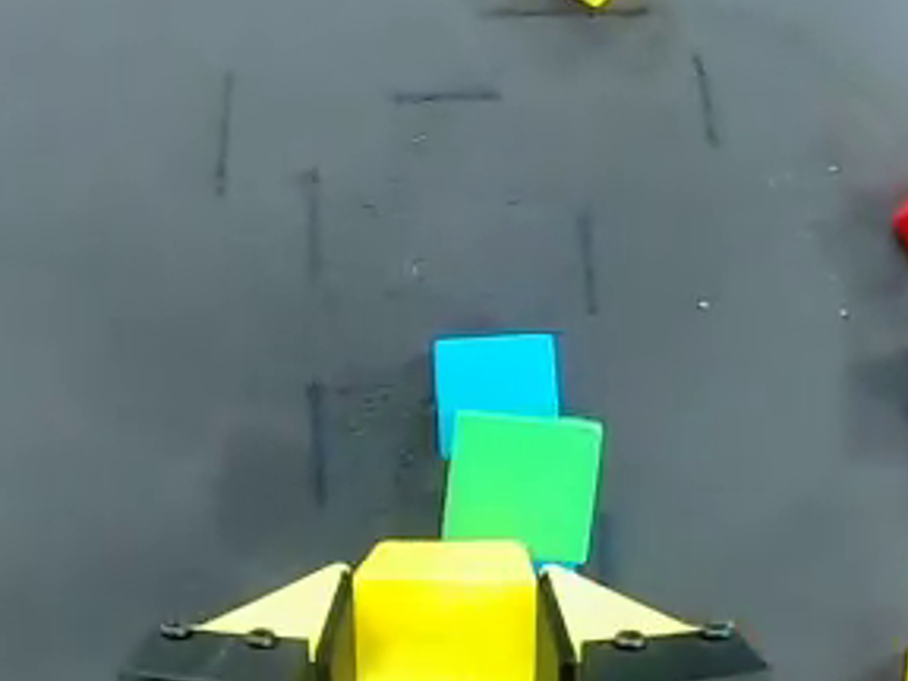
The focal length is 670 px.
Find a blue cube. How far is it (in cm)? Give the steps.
Location: (487, 373)
Opposite edges: (435, 398), (558, 387)
Span in pixels = sqrt((558 - 435)^2 + (398 - 387)^2) = 123 px
Physical span ≈ 3.0 cm
Distance from the camera = focal length * physical span / span in pixels = 670 * 3.0 / 123 = 16.3 cm
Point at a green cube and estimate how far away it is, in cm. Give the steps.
Location: (521, 474)
Opposite edges: (450, 479), (594, 495)
Span in pixels = sqrt((594 - 450)^2 + (495 - 479)^2) = 145 px
Physical span ≈ 3.0 cm
Distance from the camera = focal length * physical span / span in pixels = 670 * 3.0 / 145 = 13.9 cm
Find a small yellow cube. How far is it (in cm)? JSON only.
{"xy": [446, 610], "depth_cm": 10.0}
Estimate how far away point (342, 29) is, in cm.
21.3
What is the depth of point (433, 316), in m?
0.20
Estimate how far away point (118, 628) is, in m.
0.18
